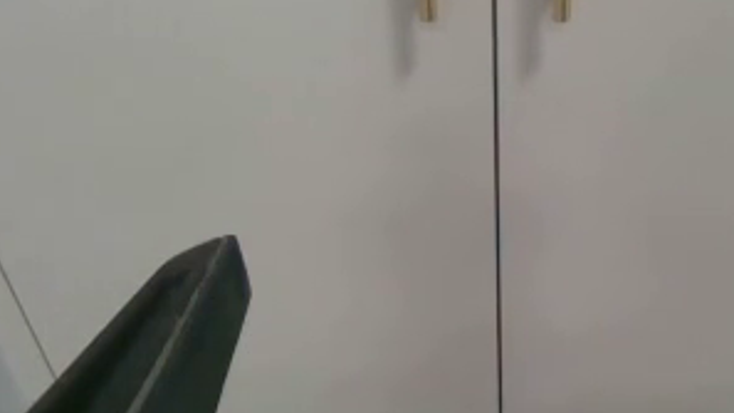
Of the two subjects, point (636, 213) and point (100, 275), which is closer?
point (636, 213)

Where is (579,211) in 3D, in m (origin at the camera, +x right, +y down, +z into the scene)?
(0.152, 0.004, 0.563)

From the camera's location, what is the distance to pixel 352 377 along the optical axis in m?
0.676

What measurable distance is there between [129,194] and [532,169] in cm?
28.8

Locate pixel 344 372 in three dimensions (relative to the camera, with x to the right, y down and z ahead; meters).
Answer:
(-0.019, 0.141, 0.673)

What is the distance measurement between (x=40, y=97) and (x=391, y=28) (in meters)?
0.241

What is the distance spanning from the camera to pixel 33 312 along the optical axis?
0.676 metres

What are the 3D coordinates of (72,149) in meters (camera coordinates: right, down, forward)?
(-0.201, -0.036, 0.591)

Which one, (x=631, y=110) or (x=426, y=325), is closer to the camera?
(x=631, y=110)

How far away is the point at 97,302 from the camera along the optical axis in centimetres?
66.2

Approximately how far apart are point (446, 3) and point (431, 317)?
249 mm

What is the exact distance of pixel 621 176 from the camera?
1.787 feet

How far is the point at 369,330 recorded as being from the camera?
645 mm

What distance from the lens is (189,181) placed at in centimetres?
59.3

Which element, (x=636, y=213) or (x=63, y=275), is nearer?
(x=636, y=213)

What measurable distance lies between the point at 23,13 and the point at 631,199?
0.414 metres

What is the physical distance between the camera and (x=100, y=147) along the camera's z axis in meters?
0.588

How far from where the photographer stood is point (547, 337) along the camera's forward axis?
629mm

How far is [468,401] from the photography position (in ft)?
2.215

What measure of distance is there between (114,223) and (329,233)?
0.158m

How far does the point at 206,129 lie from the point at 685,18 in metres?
0.322
